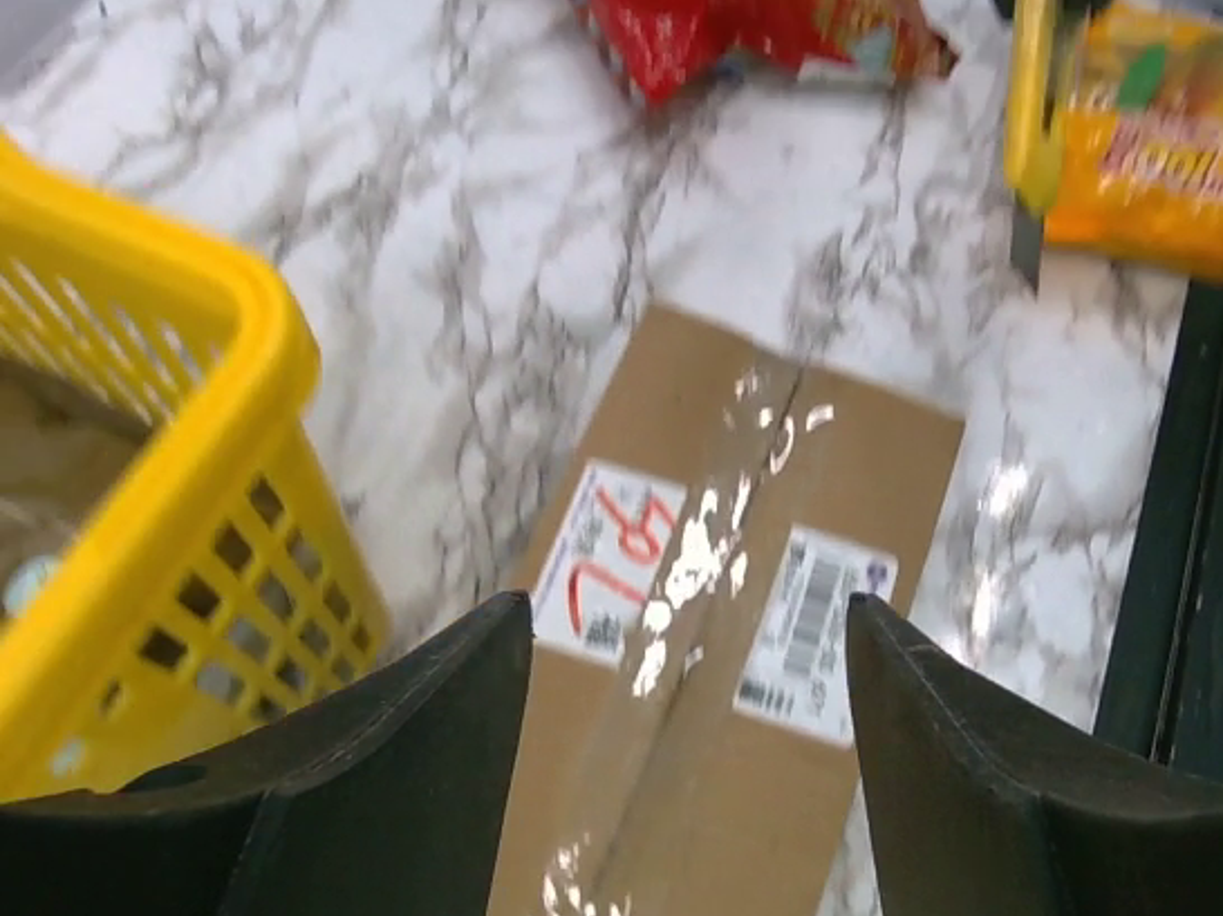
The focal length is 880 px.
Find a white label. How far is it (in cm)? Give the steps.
Location: (794, 677)
Edge pixels: (791, 729), (850, 543)
Apparent size = sqrt((850 - 791)^2 + (729 - 543)^2) = 195 px
Real size: about 7.6 cm
Depth = focal length * real size / apparent size = 880 * 7.6 / 195 = 34.3 cm
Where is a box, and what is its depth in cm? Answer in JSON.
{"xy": [749, 487], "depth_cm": 35.2}
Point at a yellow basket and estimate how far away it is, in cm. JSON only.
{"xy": [211, 603], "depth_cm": 24.1}
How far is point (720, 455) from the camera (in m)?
0.36
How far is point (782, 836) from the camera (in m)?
0.30
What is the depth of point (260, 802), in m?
0.07
